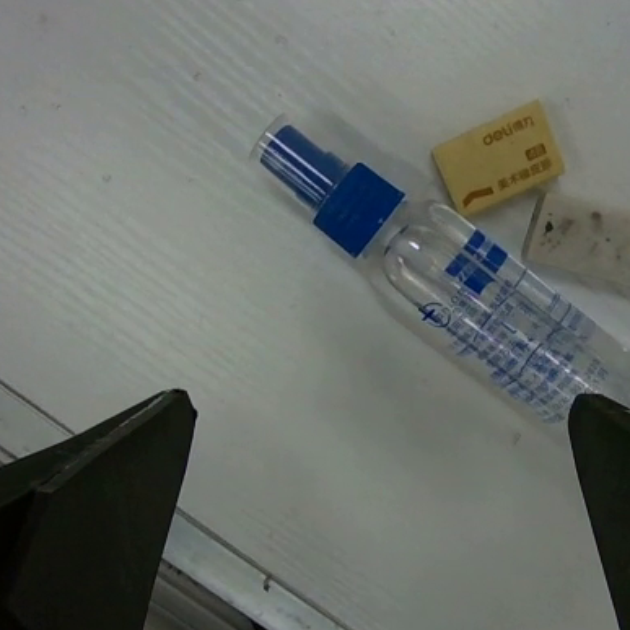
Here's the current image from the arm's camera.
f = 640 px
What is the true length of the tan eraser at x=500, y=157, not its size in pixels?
Approximately 3.1 centimeters.
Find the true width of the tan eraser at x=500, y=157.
Approximately 2.1 centimeters.
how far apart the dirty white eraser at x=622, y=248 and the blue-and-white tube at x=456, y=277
Approximately 4.9 centimeters.
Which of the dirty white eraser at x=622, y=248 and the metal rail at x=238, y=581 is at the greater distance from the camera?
The metal rail.
